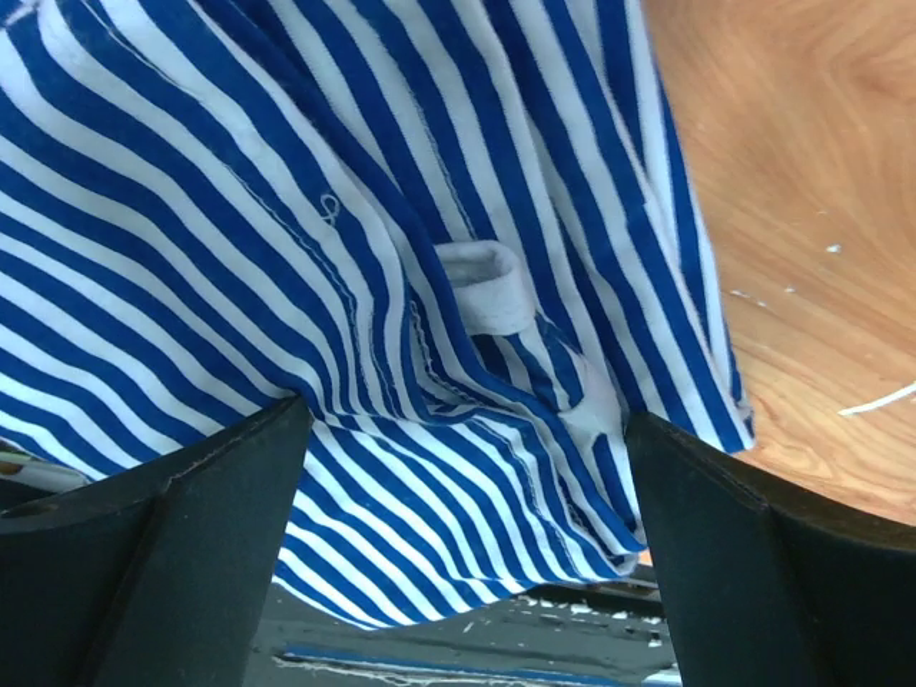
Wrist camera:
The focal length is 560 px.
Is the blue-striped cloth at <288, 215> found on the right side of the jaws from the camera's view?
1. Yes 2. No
2

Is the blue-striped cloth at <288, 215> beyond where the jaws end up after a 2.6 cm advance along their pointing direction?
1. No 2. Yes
1

